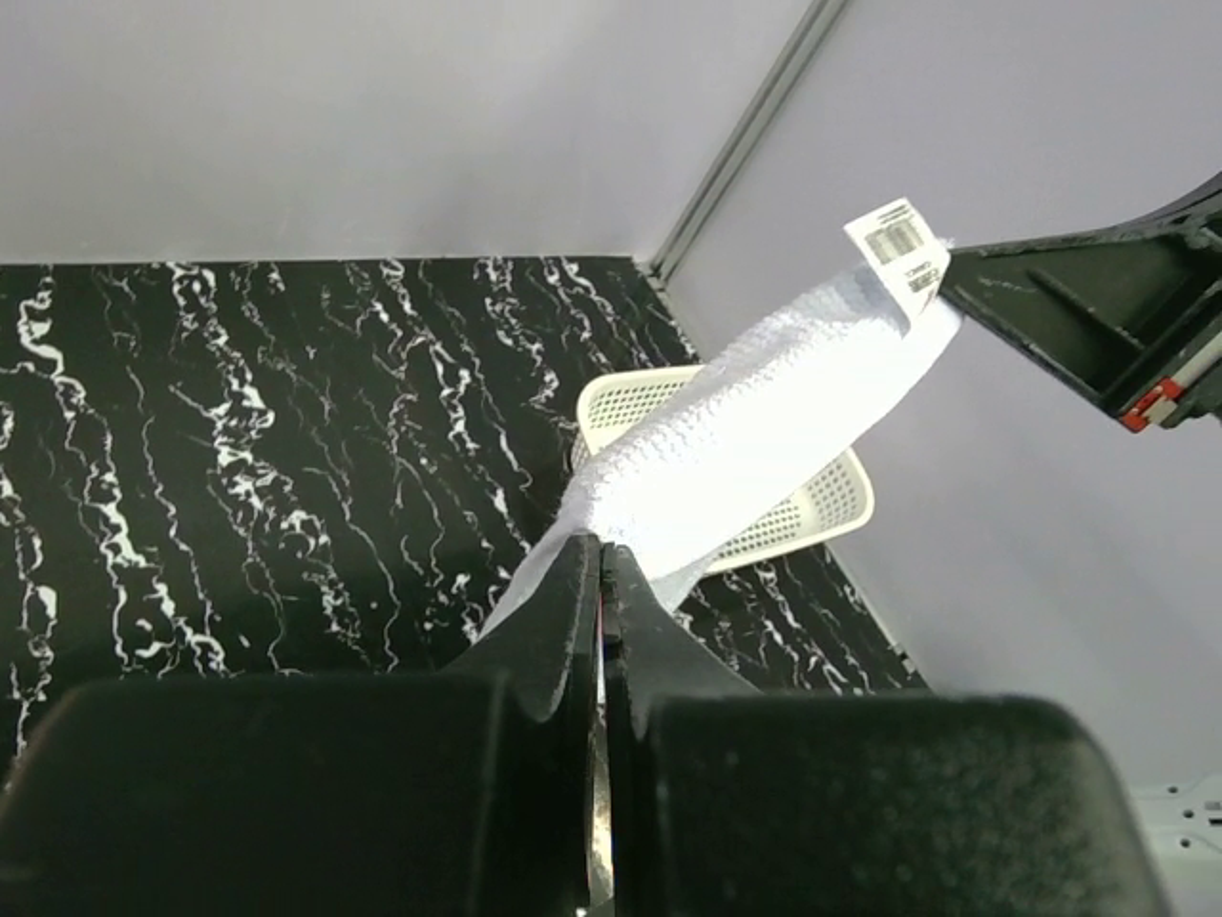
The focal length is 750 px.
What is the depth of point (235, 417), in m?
0.67
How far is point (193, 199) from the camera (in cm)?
69.6
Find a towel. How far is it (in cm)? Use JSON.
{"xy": [821, 371], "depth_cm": 22.9}
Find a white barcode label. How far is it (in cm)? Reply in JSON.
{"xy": [898, 243], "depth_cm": 26.8}
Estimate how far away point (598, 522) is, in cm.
15.3
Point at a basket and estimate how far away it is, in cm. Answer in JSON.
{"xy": [833, 505], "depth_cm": 89.9}
